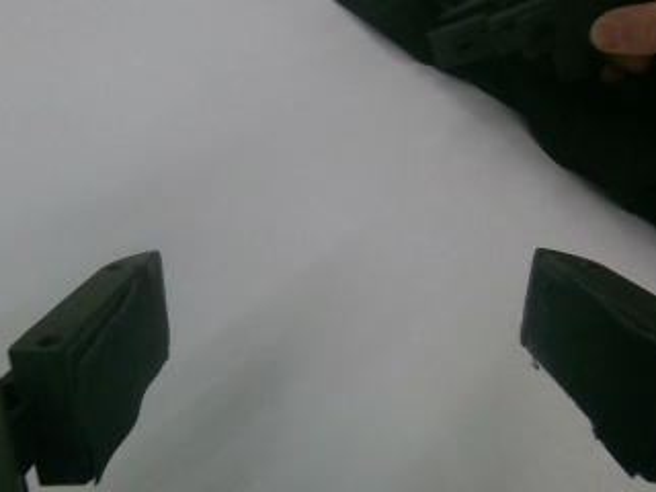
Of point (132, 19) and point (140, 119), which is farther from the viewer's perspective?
point (132, 19)

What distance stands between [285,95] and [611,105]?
18.3cm

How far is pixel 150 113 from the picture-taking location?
21.3cm

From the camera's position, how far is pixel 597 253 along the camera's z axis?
0.743ft

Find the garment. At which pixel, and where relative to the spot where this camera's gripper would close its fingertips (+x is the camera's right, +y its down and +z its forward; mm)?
(644,154), offset (168, -57, 136)

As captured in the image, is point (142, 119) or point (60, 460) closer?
point (60, 460)

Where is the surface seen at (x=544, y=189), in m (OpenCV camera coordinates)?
(0.116, -0.030, 0.246)

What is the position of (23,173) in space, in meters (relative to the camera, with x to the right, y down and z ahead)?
(-0.127, -0.030, 0.177)

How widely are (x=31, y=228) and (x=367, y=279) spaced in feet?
0.440

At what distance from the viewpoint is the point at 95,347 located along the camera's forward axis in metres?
0.066

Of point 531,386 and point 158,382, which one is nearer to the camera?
point 158,382

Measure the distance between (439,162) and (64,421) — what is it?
0.214 metres

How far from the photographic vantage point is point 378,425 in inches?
6.03

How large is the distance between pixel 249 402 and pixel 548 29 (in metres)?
0.233

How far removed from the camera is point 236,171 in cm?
20.4

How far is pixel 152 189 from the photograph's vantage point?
18.8cm

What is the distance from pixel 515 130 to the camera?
27.1 cm

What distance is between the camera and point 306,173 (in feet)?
0.699
